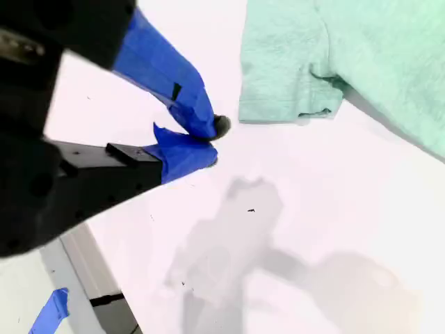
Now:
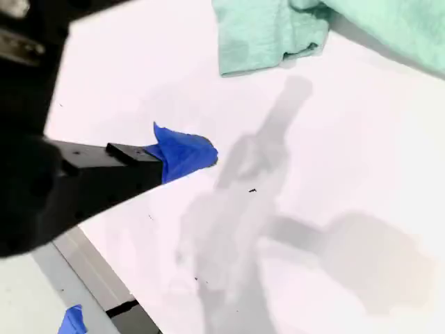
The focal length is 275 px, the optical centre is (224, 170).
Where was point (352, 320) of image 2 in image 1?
out of view
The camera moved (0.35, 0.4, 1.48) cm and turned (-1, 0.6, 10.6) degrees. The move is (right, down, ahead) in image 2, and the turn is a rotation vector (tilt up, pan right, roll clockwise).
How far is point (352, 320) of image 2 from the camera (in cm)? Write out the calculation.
Same point in image 1: out of view, so can't triangulate
Estimated depth ≈ 12.5 cm
